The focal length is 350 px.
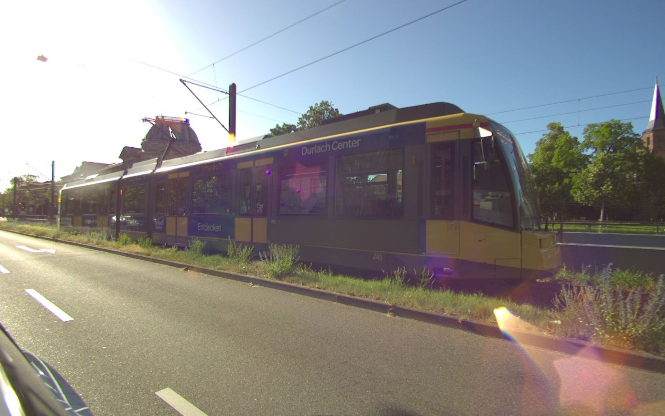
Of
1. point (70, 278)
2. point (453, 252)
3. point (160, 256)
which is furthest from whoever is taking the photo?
point (160, 256)

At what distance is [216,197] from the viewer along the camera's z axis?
1003 cm

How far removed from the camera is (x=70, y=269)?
908cm

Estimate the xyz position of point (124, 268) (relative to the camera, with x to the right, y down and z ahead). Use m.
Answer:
(-6.53, 1.93, 11.14)

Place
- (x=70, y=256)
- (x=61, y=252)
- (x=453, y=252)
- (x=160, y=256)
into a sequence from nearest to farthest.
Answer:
(x=453, y=252) → (x=160, y=256) → (x=70, y=256) → (x=61, y=252)

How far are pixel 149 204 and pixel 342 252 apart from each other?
31.6 ft

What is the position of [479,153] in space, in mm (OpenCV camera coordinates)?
(3297, -1135, 7490)

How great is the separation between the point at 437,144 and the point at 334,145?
218 cm

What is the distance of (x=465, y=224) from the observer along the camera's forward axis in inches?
224

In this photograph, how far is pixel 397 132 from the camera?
6355 mm

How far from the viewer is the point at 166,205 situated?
12.2 m

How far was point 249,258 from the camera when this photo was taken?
9103 millimetres

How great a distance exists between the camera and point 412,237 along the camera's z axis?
6.09m

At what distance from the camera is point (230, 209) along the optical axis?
9.63 m

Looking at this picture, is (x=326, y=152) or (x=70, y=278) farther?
(x=70, y=278)

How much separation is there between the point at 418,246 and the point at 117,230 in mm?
14338

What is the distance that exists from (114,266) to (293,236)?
553 cm

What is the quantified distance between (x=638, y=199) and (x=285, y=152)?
6363cm

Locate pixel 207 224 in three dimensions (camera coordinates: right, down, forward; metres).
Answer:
(-3.56, 0.50, 10.31)

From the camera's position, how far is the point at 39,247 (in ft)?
51.4

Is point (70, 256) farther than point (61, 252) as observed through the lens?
No

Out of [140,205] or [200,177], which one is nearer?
[200,177]

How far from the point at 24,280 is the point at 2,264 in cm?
382
